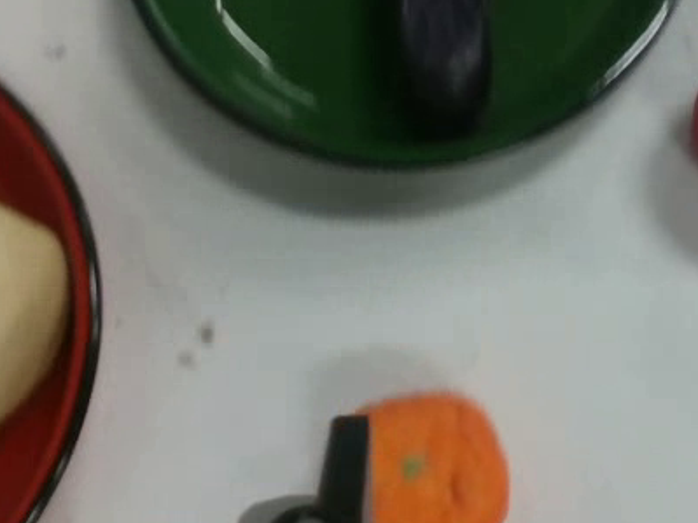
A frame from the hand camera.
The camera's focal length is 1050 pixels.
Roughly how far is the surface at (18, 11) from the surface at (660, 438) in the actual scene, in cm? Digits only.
29.9
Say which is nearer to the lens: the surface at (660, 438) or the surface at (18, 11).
surface at (660, 438)
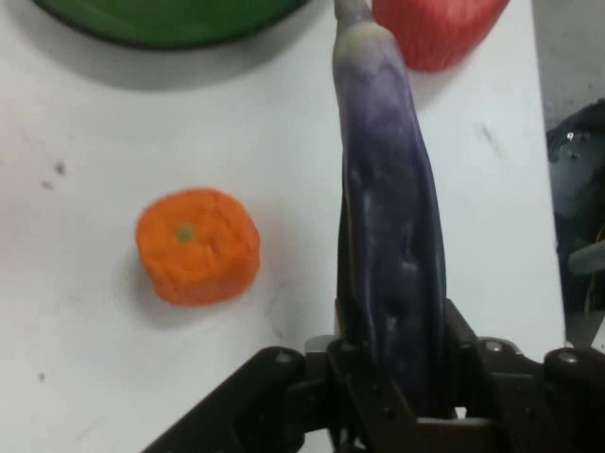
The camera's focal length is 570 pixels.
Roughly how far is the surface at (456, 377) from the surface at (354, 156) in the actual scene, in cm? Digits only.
6.6
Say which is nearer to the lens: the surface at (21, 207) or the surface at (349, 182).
surface at (349, 182)
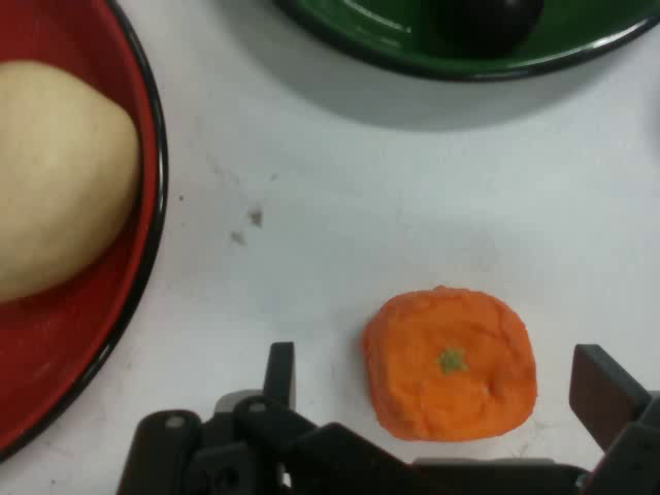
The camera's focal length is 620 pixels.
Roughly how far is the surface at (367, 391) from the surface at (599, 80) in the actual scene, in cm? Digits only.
16.3
